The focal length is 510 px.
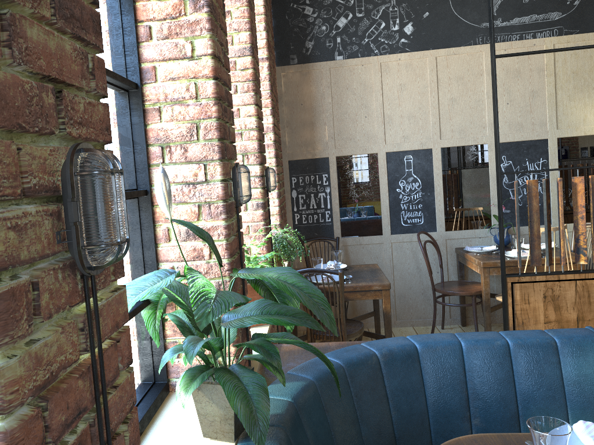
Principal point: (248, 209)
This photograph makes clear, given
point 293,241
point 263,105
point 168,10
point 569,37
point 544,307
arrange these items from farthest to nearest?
point 569,37 > point 263,105 > point 293,241 > point 544,307 > point 168,10

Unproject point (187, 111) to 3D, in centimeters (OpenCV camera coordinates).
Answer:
(-20, -31, 164)

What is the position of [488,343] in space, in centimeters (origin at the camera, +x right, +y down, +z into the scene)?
(92, 51, 195)

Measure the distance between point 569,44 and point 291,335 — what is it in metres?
4.38

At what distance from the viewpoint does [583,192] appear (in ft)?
9.44

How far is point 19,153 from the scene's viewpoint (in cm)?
51

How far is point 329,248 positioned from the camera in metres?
4.84

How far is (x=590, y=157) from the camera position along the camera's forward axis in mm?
4490

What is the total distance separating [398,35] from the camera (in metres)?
4.63

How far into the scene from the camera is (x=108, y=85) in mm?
1495

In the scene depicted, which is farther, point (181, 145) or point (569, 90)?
point (569, 90)

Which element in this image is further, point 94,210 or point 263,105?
point 263,105

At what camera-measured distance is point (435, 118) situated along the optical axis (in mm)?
4623

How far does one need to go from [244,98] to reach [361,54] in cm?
229

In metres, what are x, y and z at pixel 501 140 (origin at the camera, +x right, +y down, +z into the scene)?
(2.26, -0.62, 4.56)

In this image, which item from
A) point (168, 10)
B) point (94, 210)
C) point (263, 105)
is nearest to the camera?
point (94, 210)

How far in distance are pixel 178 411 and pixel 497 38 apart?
4380 mm

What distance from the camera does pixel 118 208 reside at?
59 centimetres

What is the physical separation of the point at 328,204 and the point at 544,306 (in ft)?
7.14

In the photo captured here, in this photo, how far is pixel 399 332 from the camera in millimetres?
4645

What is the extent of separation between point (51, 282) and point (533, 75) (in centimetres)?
496

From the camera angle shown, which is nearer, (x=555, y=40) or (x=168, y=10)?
(x=168, y=10)

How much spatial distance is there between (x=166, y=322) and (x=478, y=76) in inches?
157
